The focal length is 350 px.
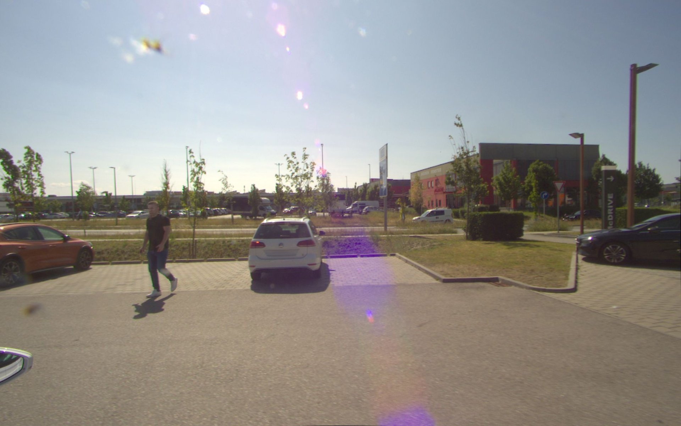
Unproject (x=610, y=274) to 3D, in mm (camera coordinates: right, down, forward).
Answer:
(6601, 1301, 8516)

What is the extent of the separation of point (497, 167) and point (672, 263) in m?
58.8

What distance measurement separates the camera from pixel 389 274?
9.10 meters

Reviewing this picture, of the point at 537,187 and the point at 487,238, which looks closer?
the point at 487,238

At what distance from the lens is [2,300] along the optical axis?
6.81 m

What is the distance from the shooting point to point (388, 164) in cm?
2461

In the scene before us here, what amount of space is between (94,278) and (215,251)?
9933 millimetres

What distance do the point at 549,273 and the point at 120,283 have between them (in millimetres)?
10343

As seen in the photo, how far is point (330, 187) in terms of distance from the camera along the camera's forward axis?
150 ft

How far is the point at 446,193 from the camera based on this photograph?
257ft

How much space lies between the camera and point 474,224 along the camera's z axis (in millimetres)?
18245

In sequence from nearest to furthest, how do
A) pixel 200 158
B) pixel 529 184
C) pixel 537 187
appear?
pixel 200 158, pixel 537 187, pixel 529 184

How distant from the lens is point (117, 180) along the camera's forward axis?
4453 centimetres

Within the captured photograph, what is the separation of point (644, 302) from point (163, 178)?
87.1 feet

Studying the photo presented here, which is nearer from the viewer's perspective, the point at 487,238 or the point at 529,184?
the point at 487,238

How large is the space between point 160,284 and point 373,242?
566 inches

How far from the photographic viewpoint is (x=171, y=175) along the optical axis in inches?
989

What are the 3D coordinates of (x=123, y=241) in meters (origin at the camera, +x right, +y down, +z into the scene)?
(-12.80, 1.22, 20.52)

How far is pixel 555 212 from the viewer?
53.5m

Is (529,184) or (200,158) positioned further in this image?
(529,184)

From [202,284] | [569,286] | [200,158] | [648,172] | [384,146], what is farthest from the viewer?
[648,172]

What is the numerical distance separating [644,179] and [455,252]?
62.3 meters

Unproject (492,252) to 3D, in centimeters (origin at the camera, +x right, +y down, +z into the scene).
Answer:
(536, 113, 1230)
